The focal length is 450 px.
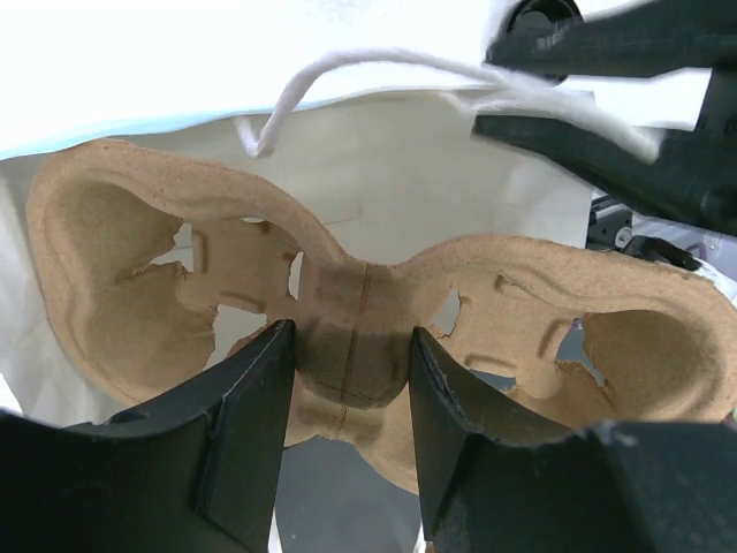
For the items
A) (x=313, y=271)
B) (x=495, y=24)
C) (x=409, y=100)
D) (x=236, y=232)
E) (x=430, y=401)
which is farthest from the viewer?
(x=495, y=24)

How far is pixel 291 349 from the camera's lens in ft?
0.465

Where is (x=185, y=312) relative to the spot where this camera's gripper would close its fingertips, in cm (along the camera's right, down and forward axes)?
(-6.6, -0.5, 2.9)

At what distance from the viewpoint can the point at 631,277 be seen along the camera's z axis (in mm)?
115

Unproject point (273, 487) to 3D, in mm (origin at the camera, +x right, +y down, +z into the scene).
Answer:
(-25, 55, 119)

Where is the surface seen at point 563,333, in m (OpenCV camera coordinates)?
(0.069, 0.018, 0.159)

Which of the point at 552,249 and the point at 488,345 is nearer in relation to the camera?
the point at 552,249

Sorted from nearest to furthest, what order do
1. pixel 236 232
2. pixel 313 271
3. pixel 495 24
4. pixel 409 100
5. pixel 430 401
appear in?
pixel 430 401 → pixel 313 271 → pixel 236 232 → pixel 409 100 → pixel 495 24

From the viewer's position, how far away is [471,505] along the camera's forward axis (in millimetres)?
61

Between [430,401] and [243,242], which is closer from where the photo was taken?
[430,401]

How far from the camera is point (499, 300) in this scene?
0.518 feet

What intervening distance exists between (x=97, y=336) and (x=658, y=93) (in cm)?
64.3

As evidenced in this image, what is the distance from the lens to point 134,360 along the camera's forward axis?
169 millimetres

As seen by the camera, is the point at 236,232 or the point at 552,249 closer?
the point at 552,249

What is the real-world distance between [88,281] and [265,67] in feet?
0.935

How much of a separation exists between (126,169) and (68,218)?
0.032 m

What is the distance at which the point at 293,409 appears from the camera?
159 millimetres

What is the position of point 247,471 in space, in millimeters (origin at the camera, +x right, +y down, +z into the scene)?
(-25, 39, 94)

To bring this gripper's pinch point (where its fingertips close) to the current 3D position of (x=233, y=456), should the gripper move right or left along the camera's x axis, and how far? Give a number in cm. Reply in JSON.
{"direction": "left", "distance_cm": 2.0}

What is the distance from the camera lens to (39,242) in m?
0.143

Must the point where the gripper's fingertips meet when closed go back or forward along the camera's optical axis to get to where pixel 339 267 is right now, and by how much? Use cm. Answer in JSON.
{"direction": "back", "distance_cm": 2.1}

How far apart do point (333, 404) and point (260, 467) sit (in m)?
0.054

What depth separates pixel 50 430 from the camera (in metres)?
0.040

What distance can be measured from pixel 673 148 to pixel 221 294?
6.16 inches

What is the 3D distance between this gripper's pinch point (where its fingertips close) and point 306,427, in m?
0.039

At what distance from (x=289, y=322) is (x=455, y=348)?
2.53 inches

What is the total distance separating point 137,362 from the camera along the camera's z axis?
16.9 cm
